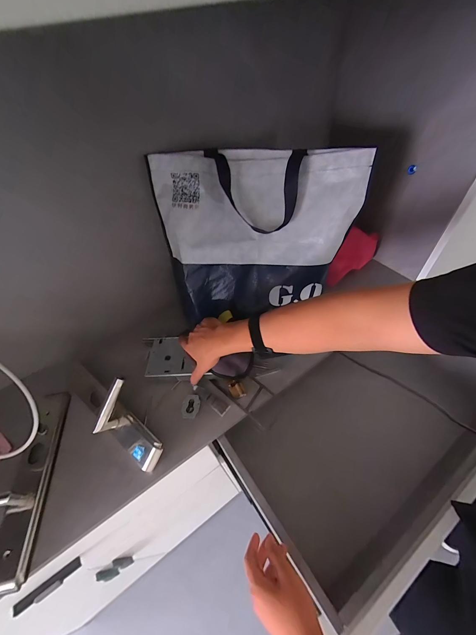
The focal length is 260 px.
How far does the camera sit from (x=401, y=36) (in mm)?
409

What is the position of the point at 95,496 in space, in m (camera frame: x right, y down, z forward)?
(-0.262, 0.330, 0.478)

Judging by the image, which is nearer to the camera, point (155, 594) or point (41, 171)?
point (41, 171)

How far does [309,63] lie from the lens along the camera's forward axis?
20.69 inches

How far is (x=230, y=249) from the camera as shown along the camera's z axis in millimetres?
592

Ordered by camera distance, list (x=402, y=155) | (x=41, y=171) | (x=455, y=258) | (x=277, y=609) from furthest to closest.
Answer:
(x=455, y=258), (x=402, y=155), (x=41, y=171), (x=277, y=609)

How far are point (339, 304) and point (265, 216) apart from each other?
0.325 metres

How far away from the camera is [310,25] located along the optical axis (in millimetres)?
416

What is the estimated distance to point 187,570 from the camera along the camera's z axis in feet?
4.233

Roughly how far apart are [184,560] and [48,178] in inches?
67.29

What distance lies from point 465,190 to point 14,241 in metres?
1.025

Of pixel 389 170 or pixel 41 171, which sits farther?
pixel 389 170

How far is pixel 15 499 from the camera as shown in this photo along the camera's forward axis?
44.9 centimetres

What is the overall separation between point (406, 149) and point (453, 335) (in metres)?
0.515

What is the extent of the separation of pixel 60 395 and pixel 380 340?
66.7 cm

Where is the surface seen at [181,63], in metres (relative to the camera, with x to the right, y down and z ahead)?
(-0.121, -0.548, 0.565)

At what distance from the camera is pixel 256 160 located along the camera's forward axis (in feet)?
1.817

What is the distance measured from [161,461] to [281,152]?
0.665 m

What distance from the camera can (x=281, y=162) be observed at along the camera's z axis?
54.3cm

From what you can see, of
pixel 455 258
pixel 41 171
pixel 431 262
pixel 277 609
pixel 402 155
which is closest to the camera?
pixel 277 609

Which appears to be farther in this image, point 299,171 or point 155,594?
point 155,594

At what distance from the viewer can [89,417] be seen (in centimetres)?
57.2

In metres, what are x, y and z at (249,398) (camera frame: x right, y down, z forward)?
(0.026, 0.178, 0.573)
